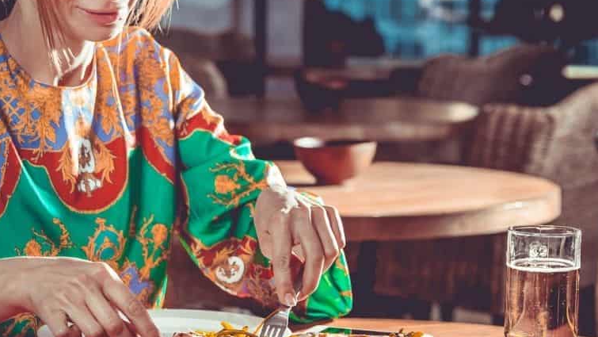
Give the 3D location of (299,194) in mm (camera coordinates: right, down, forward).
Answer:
(0, 31, 1407)

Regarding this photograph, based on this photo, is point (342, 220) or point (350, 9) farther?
point (350, 9)

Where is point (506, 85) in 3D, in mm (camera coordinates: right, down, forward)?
(811, -326, 4734)

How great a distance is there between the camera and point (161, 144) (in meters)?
1.60

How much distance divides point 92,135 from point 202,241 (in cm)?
20

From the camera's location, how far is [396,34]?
10361 millimetres

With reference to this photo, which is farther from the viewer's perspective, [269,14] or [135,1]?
[269,14]

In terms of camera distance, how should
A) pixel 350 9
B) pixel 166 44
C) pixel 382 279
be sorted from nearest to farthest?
pixel 382 279 < pixel 166 44 < pixel 350 9

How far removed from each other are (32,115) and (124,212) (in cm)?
17

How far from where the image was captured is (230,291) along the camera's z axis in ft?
5.01

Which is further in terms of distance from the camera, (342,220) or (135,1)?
(342,220)

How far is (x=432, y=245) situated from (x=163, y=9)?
5.21 ft

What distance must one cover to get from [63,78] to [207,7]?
6622 mm

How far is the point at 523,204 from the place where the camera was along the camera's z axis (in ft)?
6.91

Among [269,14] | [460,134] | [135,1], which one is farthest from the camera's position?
[269,14]

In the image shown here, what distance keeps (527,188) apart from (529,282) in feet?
3.87

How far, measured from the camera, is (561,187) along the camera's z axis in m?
3.13

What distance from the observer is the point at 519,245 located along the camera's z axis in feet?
3.72

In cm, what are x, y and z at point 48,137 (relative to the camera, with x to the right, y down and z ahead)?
(-31, -4, 148)

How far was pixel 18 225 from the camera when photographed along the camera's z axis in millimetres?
1441

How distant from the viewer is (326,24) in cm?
503

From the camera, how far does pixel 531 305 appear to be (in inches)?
44.3

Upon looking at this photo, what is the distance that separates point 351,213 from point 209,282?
1.62ft
